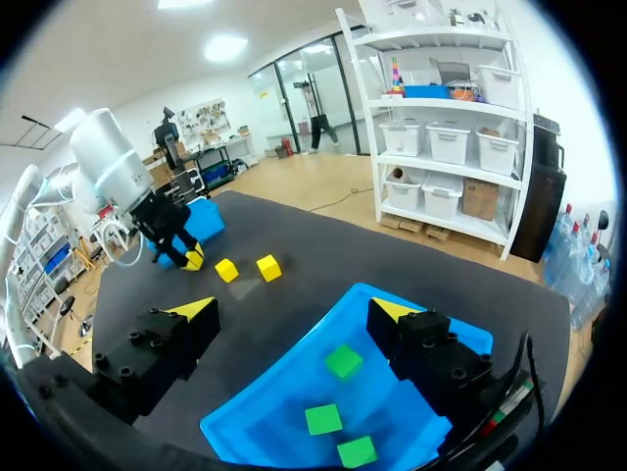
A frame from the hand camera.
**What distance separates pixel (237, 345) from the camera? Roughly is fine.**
25 cm

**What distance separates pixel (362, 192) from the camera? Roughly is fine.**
212 cm

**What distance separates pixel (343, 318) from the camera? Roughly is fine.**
20 cm

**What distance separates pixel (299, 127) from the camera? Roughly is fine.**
382 cm

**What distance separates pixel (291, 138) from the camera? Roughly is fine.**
408 cm

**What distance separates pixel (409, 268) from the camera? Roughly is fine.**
30 cm

